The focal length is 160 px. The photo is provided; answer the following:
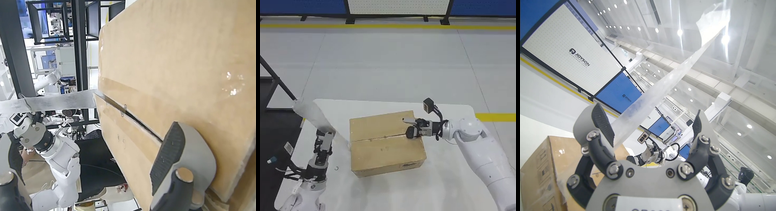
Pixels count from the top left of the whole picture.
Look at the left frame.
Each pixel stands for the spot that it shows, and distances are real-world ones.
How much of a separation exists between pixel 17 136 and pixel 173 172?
1.247 ft

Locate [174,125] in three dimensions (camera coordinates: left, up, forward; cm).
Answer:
(-2.7, -1.3, 10.0)

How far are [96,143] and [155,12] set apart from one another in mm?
968

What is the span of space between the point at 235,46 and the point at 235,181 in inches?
2.45

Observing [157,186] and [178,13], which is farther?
[178,13]

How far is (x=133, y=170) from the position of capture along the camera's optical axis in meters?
0.207

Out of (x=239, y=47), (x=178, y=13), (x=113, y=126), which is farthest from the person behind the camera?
(x=113, y=126)

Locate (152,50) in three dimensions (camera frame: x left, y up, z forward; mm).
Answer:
(-19, 43, 137)

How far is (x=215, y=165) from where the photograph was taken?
83 millimetres

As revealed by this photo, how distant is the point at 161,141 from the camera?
140 millimetres

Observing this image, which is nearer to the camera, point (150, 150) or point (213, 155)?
point (213, 155)

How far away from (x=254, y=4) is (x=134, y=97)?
111mm

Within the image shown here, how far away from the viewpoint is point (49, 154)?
399 millimetres

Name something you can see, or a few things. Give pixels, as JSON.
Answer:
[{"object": "strip", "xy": [24, 106]}]

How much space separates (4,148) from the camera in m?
0.083

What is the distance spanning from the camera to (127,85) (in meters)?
0.183

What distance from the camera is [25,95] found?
747 mm

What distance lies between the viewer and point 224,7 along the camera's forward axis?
3.25 inches
